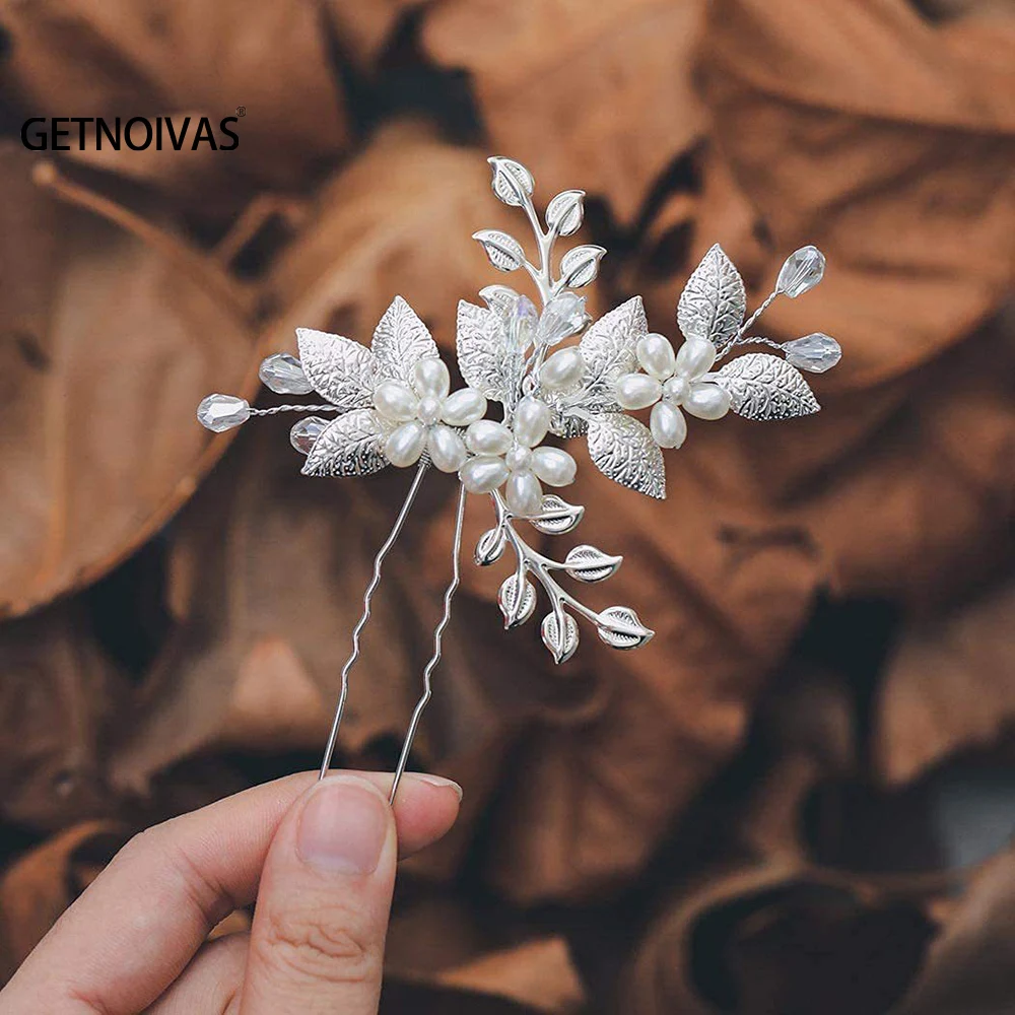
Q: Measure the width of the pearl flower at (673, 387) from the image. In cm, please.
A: 1.6
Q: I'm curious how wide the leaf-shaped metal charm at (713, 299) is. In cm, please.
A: 1.0
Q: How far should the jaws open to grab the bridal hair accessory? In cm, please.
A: 8.3
